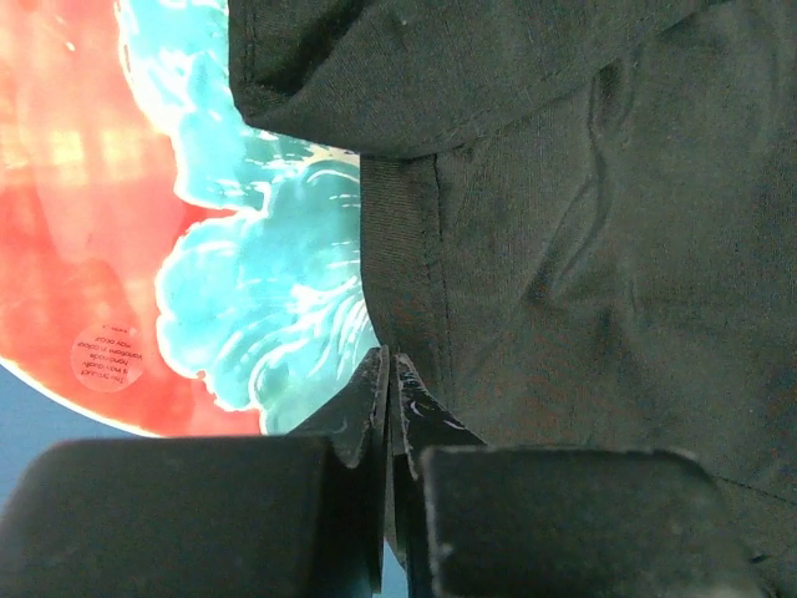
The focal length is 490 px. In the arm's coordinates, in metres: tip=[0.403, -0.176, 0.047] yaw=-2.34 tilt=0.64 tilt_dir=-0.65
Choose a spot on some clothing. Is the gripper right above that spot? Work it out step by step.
Clothing: at (579, 165)
Spot straight below the gripper: (394, 366)
Gap right in the image ≈ 0.048 m
Gap up in the image ≈ 0.061 m
Image right, in the arm's axes = (cos(yaw), sin(yaw)) = (cos(-2.34), sin(-2.34)) = (-0.696, -0.718)
Image up, in the arm's axes = (-sin(yaw), cos(yaw)) = (0.718, -0.696)
Move = gap right * image right + gap up * image up = 0.048 * (-0.696, -0.718) + 0.061 * (0.718, -0.696) = (0.010, -0.077) m
Target = tip + move = (0.403, -0.176) + (0.010, -0.077) = (0.413, -0.253) m
Distance to move = sqrt(0.010^2 + (-0.077)^2) = 0.078 m
Lined up (within 0.02 m)? 0.078 >= 0.02, so no
